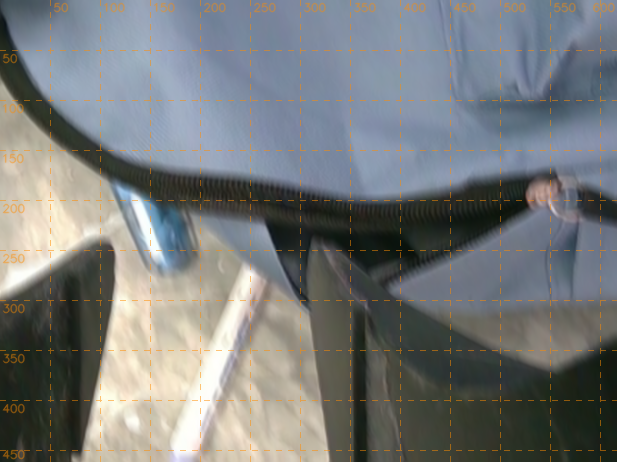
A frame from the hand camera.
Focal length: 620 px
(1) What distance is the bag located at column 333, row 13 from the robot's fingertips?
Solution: Around 12.1 cm to the bag located at column 333, row 13.
